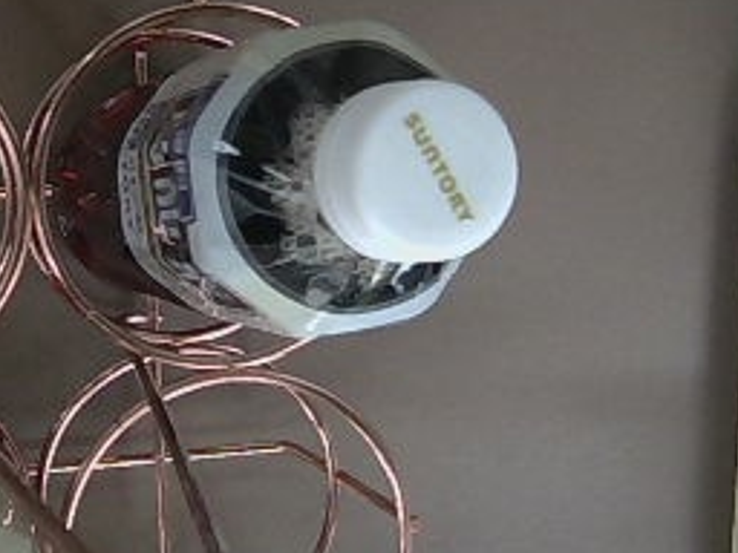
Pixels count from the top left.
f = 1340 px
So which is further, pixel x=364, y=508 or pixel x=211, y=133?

pixel x=364, y=508

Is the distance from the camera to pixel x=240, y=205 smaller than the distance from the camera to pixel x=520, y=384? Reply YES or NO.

YES

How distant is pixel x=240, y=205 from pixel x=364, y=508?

22.5 cm

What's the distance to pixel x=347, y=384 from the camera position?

45.4 cm

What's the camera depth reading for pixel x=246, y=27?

42.2 cm

